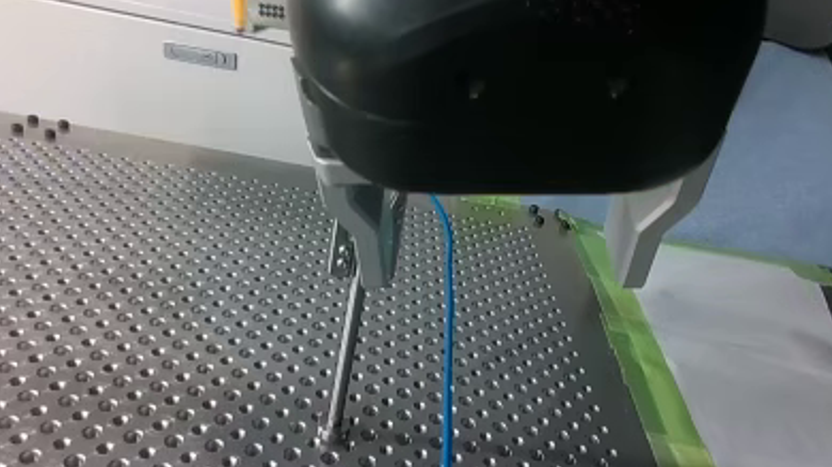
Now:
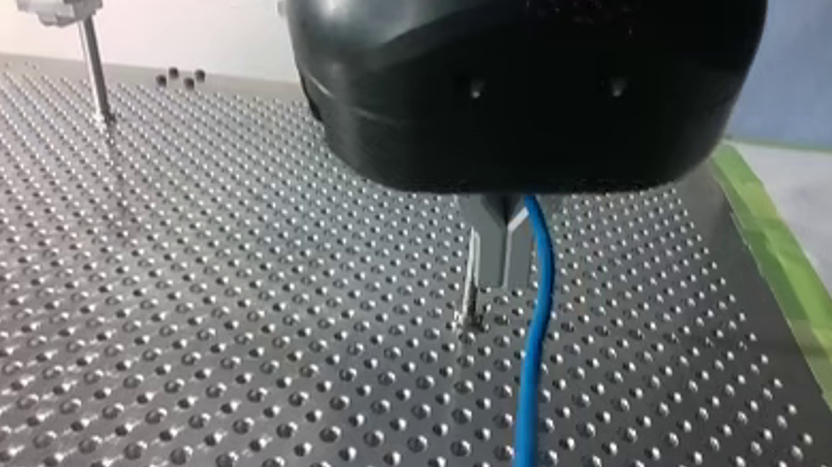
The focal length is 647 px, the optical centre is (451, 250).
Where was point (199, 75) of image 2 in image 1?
[62, 126]
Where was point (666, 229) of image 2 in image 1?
[539, 328]
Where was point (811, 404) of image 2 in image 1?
out of view
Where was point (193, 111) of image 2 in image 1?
[49, 170]
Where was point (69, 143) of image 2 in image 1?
out of view
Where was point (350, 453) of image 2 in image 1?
out of view
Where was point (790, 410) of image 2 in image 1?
out of view
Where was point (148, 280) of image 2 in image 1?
out of view
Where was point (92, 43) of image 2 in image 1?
out of view
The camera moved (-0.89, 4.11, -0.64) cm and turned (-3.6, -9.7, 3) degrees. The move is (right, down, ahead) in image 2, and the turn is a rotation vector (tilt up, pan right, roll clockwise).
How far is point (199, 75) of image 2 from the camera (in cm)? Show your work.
In image 1: (62, 126)
Lens distortion: small
Corrected for the turn = (62, 126) rotated by (3.6, 9.7, -3) degrees = (188, 112)
Parallax in y = 112 − 75 = 37 px
Pixels from centre = 112 − 250 = -138 px
Depth = (focal length × move down − pixels from centre × move ahead) / parallax = (647 × 4.11 − (-138) × (-0.64)) / 37 = (2659.17 − 88.32) / 37 = 2570.85 / 37 = 69.5 cm
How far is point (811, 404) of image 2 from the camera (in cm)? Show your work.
In image 1: out of view, so can't triangulate
Estimated depth ≈ 34.5 cm
